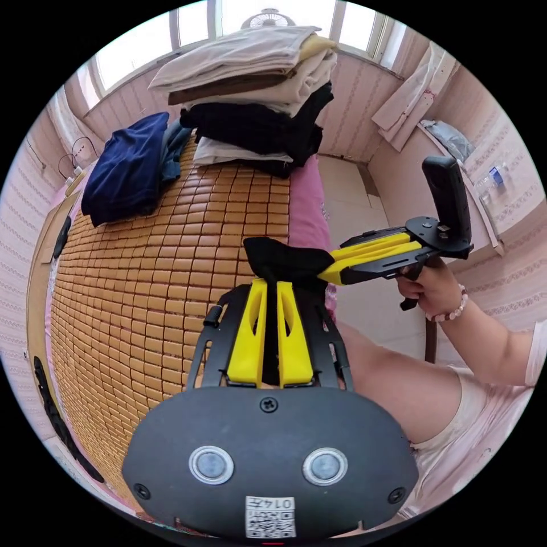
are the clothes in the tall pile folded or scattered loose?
folded and stacked
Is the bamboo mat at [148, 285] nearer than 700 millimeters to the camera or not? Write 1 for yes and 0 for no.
1
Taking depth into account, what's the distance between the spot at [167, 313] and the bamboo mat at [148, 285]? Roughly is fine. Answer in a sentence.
It comes to 80 millimeters.
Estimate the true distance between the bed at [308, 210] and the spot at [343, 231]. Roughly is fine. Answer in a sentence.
I get 814 millimeters.
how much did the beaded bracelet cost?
can't tell from the photo
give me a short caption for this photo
a person uses yellow and black grippers to handle dark fabric on a bed with piles of clothes.
